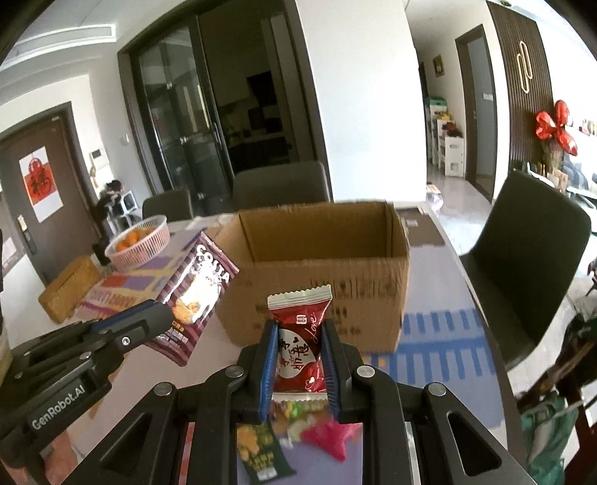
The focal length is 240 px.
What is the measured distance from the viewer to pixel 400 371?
0.796 feet

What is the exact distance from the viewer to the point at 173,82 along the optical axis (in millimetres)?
1370

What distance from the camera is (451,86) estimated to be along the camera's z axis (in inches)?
96.26

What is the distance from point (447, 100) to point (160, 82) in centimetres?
381.7

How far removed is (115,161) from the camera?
1.734m

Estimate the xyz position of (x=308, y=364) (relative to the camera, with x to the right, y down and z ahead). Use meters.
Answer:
(0.005, 0.061, 0.109)

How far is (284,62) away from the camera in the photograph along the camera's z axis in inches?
48.83

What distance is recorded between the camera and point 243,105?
3252mm

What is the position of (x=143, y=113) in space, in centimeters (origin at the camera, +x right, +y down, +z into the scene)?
(-132.5, -114.1, 152.4)

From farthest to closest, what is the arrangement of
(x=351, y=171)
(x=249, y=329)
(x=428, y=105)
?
1. (x=428, y=105)
2. (x=351, y=171)
3. (x=249, y=329)

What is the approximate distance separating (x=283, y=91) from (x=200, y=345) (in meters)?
1.638

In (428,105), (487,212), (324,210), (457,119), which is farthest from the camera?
(428,105)

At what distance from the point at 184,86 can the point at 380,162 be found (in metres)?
1.521

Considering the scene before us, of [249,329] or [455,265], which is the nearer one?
[249,329]

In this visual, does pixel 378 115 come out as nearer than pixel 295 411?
No

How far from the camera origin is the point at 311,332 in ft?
0.360

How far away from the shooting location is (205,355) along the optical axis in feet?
1.038

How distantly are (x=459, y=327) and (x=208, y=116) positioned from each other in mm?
1814

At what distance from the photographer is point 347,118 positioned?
1211 mm

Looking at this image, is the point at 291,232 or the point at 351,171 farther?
the point at 351,171

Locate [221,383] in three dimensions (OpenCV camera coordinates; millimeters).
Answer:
(-25, 46, 66)

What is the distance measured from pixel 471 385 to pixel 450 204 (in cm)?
252.9

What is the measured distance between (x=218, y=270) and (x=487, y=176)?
3627mm
